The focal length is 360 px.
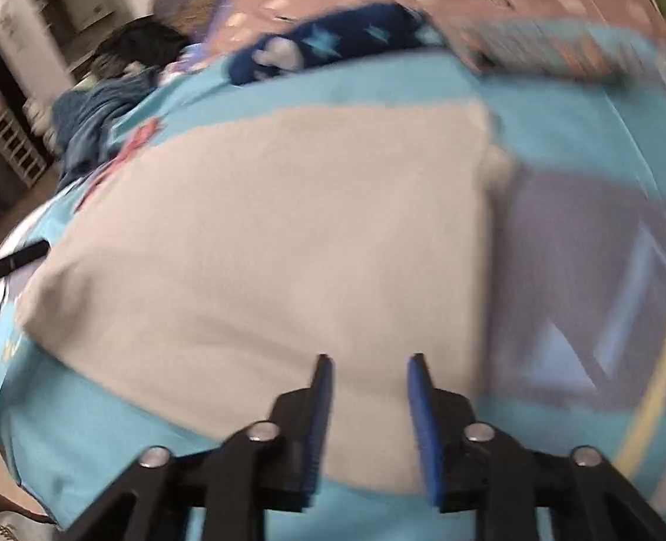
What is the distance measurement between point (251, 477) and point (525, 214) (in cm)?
20.4

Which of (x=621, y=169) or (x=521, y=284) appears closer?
(x=521, y=284)

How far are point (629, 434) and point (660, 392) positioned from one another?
0.091 feet

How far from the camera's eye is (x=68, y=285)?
11.95 inches

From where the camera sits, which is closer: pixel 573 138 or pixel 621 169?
pixel 621 169

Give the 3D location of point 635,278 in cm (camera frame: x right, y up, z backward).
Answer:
(16.6, -0.4, -14.9)

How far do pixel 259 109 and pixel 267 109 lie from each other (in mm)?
19

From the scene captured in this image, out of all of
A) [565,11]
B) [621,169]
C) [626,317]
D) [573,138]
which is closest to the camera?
[626,317]

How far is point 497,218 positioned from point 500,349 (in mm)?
87

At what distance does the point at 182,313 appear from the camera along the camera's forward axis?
0.226 meters

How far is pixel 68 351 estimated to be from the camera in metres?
0.243

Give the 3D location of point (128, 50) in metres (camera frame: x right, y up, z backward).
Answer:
(-0.857, 0.883, -1.100)

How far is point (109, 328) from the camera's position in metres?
0.241

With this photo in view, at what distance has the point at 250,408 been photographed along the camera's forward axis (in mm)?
168

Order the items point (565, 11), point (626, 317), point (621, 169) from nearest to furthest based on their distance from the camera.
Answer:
point (626, 317) → point (621, 169) → point (565, 11)

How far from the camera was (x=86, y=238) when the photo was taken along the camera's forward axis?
35.2 cm

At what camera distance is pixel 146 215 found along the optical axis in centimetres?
32.6

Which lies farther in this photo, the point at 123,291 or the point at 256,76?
the point at 256,76

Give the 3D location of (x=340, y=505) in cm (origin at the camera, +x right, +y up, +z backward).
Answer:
(0.1, -9.8, -12.9)

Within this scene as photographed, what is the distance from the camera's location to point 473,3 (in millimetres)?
683

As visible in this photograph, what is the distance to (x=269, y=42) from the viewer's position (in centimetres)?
53.7

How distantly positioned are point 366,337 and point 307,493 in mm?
113

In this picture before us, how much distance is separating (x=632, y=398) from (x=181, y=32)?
5.671 ft
